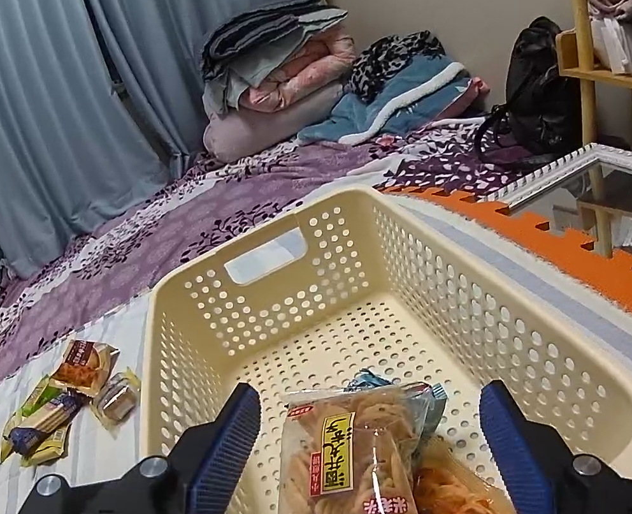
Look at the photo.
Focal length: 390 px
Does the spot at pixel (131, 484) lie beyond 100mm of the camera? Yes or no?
no
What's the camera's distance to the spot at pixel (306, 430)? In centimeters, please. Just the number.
16.6
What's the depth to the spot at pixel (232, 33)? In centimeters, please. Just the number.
116.4
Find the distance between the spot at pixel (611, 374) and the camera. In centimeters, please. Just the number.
10.6
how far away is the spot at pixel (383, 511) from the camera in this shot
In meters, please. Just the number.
0.120
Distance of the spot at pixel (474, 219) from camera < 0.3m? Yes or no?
no
